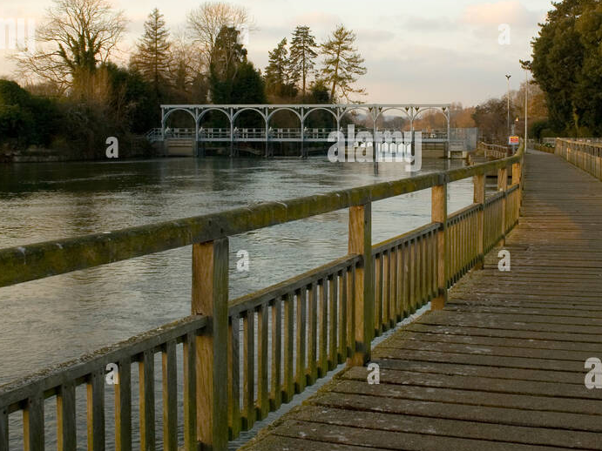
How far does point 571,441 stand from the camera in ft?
12.6

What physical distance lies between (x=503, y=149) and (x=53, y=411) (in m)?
56.8

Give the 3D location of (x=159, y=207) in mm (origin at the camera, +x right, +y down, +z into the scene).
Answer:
(-5321, -695, 32147)

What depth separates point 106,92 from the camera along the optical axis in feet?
235

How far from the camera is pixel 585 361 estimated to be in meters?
5.28

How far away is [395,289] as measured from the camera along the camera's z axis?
574cm

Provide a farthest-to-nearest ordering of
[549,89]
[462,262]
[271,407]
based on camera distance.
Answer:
[549,89]
[462,262]
[271,407]

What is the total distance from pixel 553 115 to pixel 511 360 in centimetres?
7137

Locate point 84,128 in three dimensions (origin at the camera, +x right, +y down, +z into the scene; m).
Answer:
(-17.26, -7.81, 67.96)

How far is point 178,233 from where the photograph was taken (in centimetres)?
311

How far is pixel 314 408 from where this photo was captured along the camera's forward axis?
4.37 metres

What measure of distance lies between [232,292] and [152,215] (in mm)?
14684

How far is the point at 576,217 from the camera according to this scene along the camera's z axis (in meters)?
14.7

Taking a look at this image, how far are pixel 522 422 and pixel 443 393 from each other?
1.97ft

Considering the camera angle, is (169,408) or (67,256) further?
(169,408)

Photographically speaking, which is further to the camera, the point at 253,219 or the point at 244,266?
the point at 244,266

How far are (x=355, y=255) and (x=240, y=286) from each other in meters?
10.6

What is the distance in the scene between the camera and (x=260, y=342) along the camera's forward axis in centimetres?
414

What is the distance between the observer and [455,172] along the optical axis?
7469mm

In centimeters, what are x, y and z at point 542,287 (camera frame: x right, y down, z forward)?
(238, 62, 806)

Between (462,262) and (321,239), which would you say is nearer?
(462,262)

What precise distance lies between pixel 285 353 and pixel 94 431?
143 centimetres

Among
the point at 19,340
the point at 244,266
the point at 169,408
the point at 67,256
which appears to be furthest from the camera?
the point at 244,266
